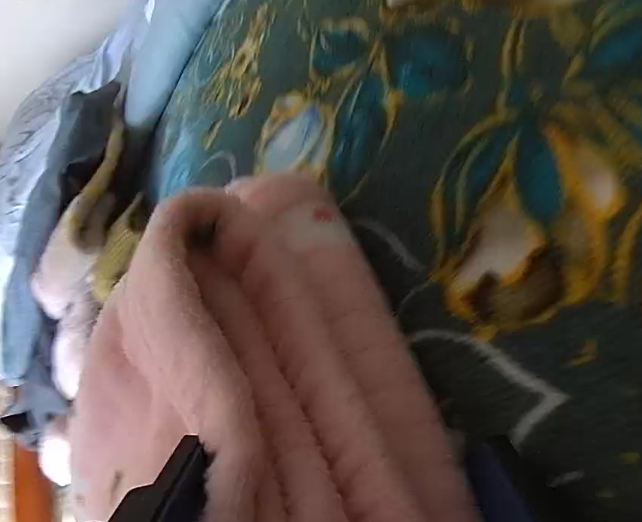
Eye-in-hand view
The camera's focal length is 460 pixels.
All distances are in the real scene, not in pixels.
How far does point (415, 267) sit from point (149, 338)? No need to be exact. That's roughly 88 mm.
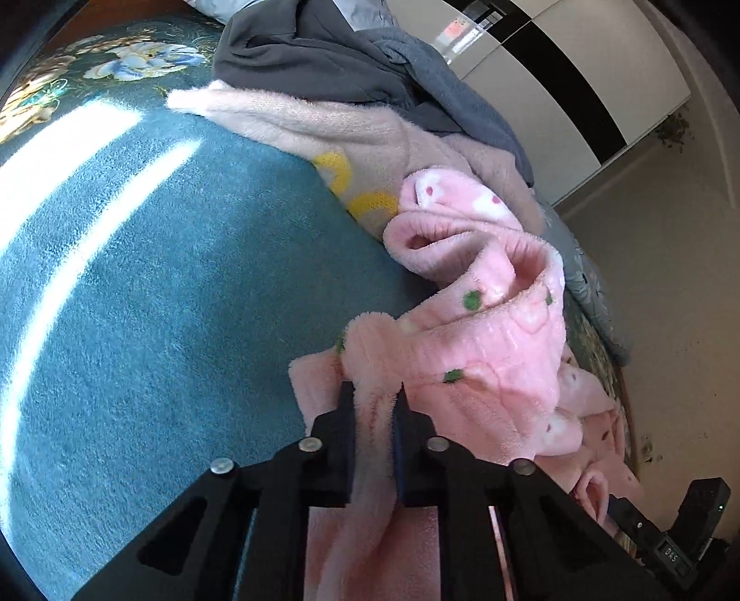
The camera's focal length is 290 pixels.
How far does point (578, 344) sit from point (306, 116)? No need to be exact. That's roughly 623 mm.
